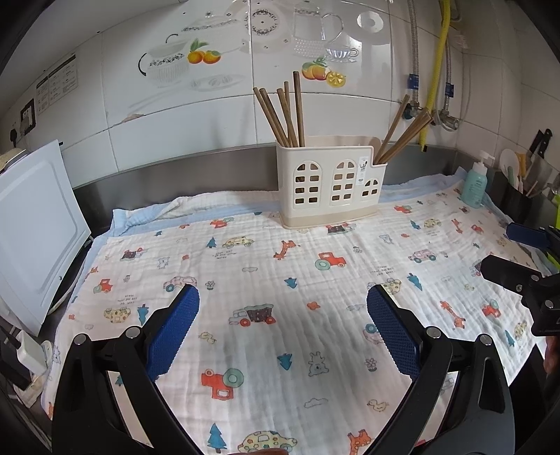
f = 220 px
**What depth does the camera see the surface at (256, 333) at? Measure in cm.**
21.6

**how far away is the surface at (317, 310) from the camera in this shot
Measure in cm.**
23.8

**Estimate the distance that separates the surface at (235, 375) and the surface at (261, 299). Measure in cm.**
10.1

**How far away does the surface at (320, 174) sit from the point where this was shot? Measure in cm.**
31.9

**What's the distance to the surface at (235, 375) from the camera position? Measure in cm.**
17.4

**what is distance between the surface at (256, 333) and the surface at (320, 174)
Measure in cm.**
23.8

